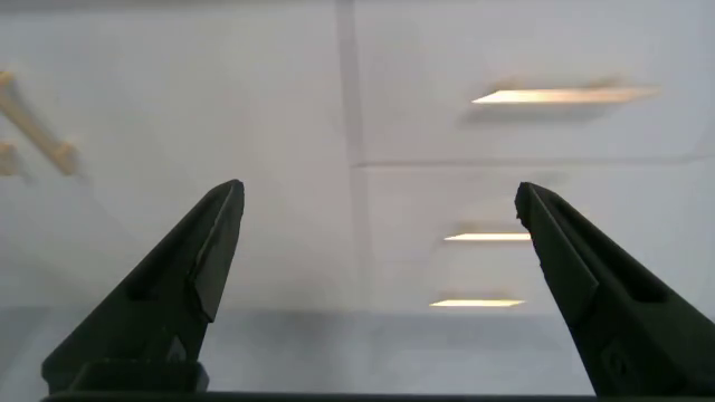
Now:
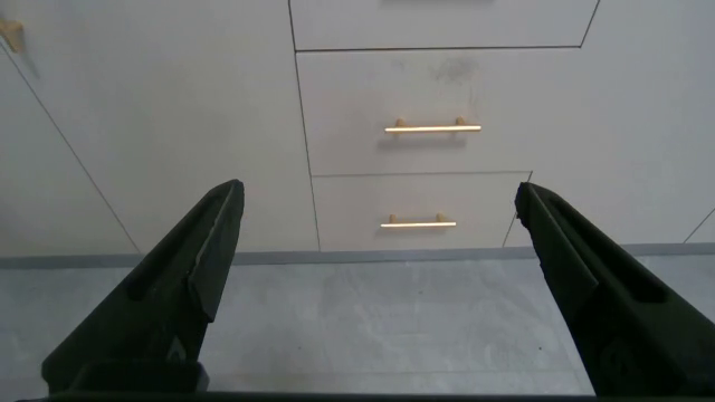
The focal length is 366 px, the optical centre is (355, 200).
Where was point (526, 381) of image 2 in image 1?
out of view
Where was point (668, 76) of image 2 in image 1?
out of view
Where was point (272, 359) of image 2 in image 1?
out of view
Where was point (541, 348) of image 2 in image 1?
out of view
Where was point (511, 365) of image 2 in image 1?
out of view
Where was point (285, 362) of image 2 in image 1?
out of view
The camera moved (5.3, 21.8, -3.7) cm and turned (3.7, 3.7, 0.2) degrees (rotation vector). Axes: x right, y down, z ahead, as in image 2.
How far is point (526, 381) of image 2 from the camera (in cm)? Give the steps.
In image 1: out of view, so can't triangulate
Estimated depth ≈ 66.7 cm
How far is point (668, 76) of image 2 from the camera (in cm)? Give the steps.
In image 1: out of view, so can't triangulate
Estimated depth ≈ 57.0 cm
